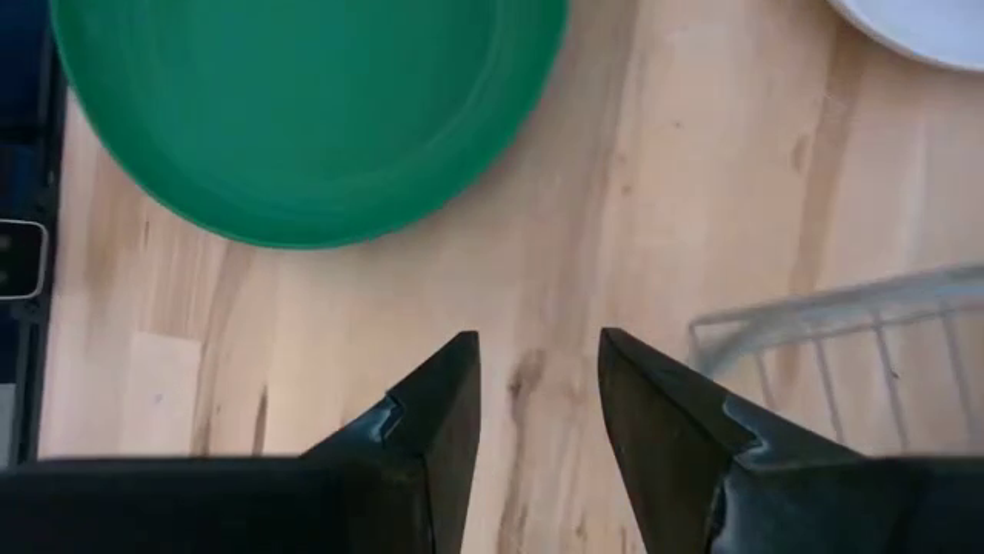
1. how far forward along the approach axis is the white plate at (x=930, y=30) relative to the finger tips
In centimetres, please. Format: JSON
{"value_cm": 15.2}
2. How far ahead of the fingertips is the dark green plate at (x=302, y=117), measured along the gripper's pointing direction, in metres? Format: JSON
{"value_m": 0.181}
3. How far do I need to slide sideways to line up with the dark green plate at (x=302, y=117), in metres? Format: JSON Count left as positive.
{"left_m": 0.112}
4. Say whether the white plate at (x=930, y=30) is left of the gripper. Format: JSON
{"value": false}
